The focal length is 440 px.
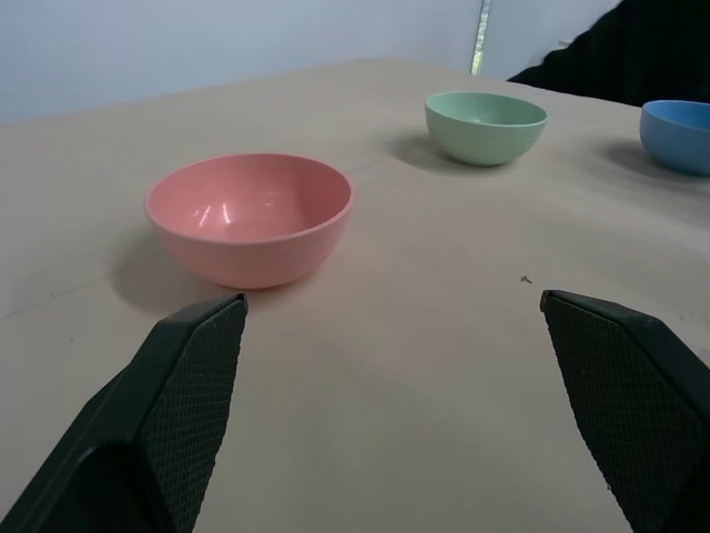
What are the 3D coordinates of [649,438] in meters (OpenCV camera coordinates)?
(0.045, 0.026, 0.067)

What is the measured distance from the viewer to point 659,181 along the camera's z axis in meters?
0.450

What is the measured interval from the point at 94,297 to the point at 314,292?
0.137 m

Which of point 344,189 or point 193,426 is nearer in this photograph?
point 193,426

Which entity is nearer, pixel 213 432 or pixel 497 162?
pixel 213 432

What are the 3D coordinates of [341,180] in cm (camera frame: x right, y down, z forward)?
(-0.9, -6.0, 29.9)

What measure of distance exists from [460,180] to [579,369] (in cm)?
36.9

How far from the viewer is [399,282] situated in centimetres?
29.6

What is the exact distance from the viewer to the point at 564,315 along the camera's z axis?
0.095m

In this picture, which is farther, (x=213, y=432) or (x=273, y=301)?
(x=273, y=301)

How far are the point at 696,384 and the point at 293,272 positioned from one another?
0.696 feet

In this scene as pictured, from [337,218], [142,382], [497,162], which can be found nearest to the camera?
[142,382]

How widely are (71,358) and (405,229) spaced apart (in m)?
0.240

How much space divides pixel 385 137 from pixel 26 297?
395 millimetres

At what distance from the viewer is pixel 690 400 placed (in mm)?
61

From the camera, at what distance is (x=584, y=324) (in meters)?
0.086

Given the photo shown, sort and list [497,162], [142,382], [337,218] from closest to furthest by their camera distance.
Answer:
[142,382], [337,218], [497,162]

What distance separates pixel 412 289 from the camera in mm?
291

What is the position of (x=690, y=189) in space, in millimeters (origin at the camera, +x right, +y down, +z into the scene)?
(340, -80, 438)

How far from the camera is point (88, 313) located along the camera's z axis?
10.22 inches

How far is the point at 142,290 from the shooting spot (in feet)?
0.908

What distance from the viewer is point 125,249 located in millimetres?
308
